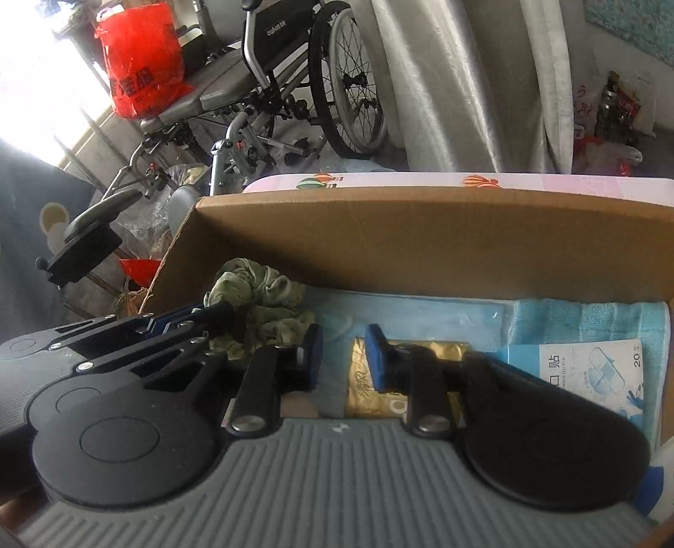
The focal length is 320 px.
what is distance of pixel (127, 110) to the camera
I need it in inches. Close to 27.4 in.
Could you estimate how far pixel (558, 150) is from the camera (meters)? That's 0.514 m.
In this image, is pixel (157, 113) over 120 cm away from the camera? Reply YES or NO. NO
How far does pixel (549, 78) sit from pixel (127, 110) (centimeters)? Approximately 106.9 cm.
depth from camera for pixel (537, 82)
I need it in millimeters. About 473 mm.
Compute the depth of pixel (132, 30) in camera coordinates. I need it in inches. About 21.9 in.
